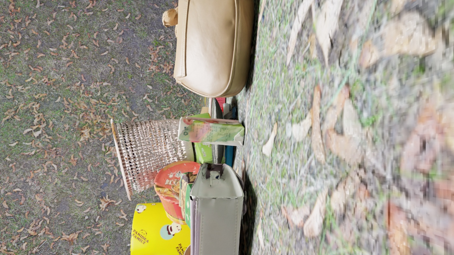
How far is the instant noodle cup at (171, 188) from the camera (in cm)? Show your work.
Edges: (189, 160), (172, 221)
True size across the line of sight: about 15.9 cm
Apparent size = sqrt((189 - 172)^2 + (221 - 160)^2) = 63 px
Focal length: about 330 px
Depth = focal length * true size / apparent size = 330 * 15.9 / 63 = 83.3 cm
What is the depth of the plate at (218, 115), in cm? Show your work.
Edges: (215, 98), (217, 163)
True size across the line of sight: about 15.4 cm
Apparent size = sqrt((217 - 215)^2 + (163 - 98)^2) = 65 px
Depth = focal length * true size / apparent size = 330 * 15.4 / 65 = 78.2 cm
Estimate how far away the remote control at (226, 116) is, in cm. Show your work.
Edges: (226, 102), (226, 157)
True size across the line of sight: about 13.9 cm
Apparent size = 157 - 102 = 55 px
Depth = focal length * true size / apparent size = 330 * 13.9 / 55 = 83.4 cm
